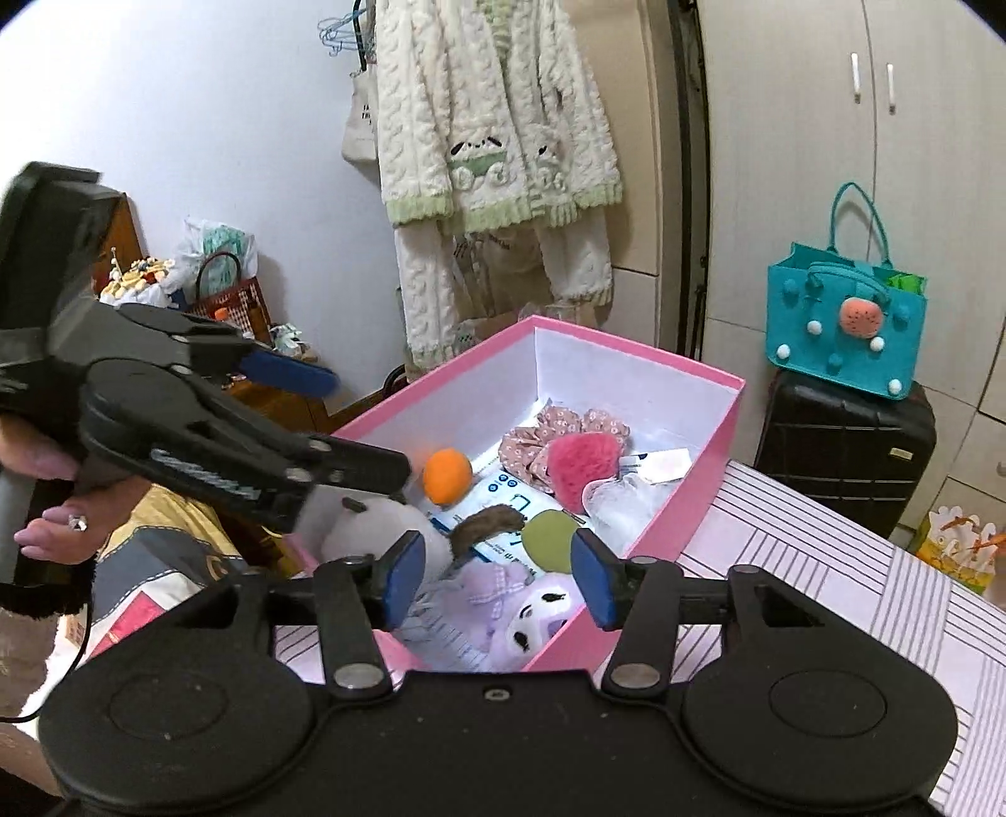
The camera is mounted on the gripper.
Would a gripper nudging the pink box seen at (676, 401) straight to the image's closest side edge push it right or left?
A) right B) left
A
To look directly at the pink box seen at (676, 401), should a person facing the camera head-on turn right or left?
A) left B) right
A
